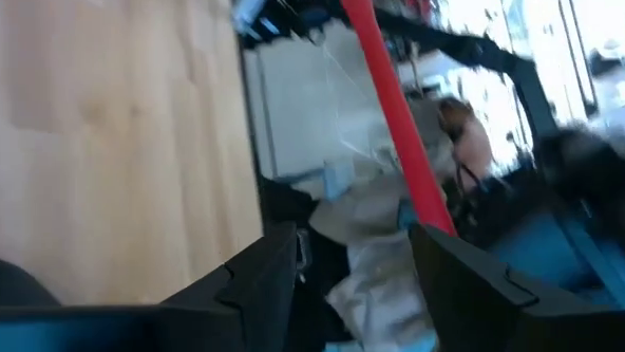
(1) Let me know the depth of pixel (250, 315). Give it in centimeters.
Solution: Close to 6.2 centimeters.
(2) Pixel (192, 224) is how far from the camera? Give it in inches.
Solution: 13.3 inches.
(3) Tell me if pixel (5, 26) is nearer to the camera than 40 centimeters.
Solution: Yes.
